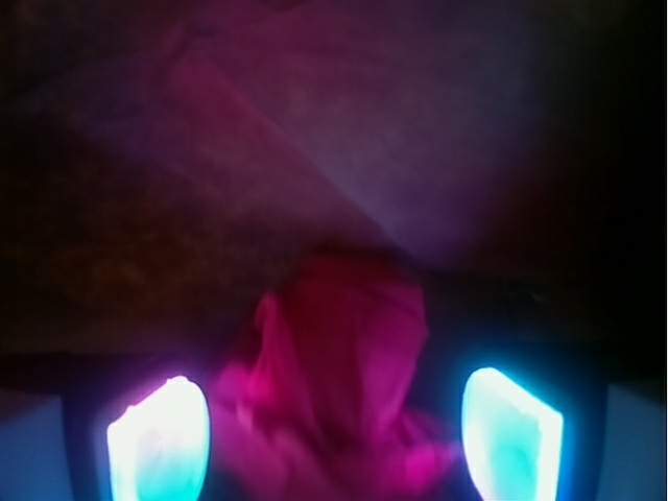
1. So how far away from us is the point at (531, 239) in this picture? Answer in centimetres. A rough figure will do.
Looks like 13 cm.
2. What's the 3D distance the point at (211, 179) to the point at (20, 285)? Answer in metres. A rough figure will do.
Roughly 0.07 m.
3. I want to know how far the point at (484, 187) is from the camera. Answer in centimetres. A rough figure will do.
Its depth is about 12 cm.
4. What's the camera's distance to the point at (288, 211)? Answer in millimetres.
Its depth is about 124 mm.
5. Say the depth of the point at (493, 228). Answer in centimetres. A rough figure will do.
Looks like 13 cm.
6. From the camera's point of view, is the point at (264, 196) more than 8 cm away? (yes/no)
Yes.
